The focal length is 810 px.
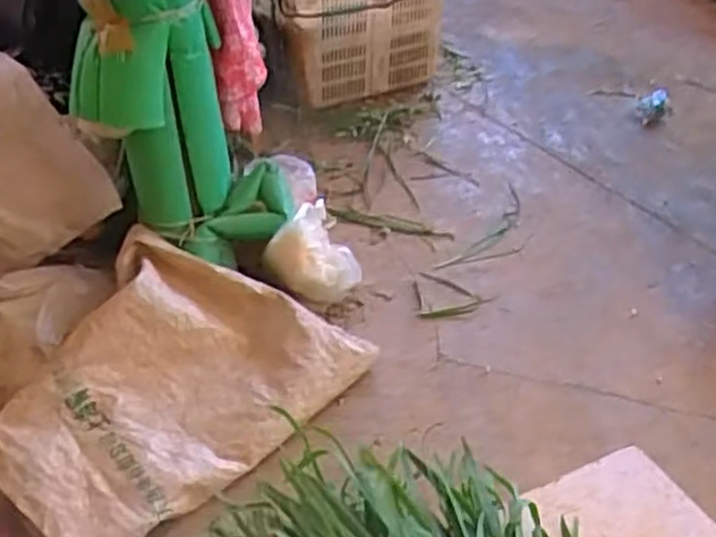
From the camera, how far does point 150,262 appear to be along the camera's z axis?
1212 mm

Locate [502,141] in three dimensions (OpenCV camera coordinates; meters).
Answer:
(0.365, -0.322, 2.013)

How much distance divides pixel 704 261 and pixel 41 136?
1202mm

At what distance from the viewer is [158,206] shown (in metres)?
1.340

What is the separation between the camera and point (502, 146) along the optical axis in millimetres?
1982

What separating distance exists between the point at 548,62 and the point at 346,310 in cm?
149.7

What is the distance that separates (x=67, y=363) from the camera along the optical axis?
1094 millimetres

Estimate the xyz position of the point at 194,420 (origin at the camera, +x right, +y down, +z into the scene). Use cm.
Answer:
(-22.1, 20.7, 112.0)

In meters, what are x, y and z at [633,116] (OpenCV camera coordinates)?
(0.744, -0.412, 2.119)

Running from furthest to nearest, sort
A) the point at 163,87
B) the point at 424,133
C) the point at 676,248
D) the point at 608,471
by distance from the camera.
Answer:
the point at 424,133 → the point at 676,248 → the point at 163,87 → the point at 608,471

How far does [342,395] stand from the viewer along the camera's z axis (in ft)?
3.928

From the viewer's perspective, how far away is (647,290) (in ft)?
4.768

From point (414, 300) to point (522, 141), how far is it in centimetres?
76.5

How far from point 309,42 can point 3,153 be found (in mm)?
956

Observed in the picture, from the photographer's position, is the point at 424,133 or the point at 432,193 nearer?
the point at 432,193

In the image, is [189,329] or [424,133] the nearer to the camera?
[189,329]

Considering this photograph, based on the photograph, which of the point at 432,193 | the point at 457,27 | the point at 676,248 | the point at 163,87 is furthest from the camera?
the point at 457,27

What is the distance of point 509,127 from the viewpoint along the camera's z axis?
2083mm

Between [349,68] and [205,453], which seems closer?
[205,453]

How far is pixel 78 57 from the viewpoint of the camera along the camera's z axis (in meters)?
1.137

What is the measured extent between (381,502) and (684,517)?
24.8 centimetres

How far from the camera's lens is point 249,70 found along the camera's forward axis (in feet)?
4.331

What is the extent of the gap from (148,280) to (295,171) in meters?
0.456
